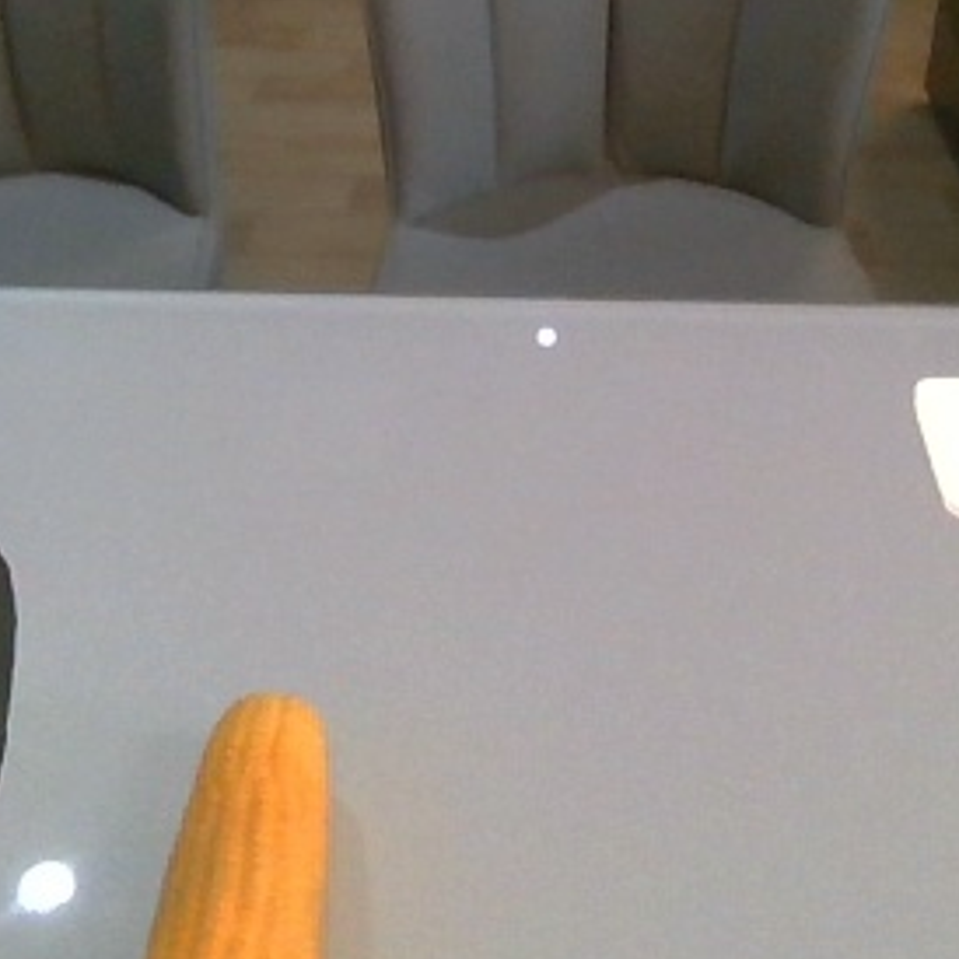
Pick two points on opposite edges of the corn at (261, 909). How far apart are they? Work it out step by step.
Physical span ≈ 4.6 cm
Endpoints: (163, 899), (323, 916)
Span in the image = √((323 - 163)² + (916 - 899)²) = 161 px
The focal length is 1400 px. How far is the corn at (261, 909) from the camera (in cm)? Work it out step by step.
Distance = focal length · physical span / span in the image = 1400 · 4.6 / 161 = 40.0 cm
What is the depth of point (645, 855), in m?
0.463
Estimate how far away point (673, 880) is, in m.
0.456
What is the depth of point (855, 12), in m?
1.146
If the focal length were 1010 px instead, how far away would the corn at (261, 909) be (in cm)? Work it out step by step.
Distance = focal length · physical span / span in the image = 1010 · 4.6 / 161 = 28.9 cm
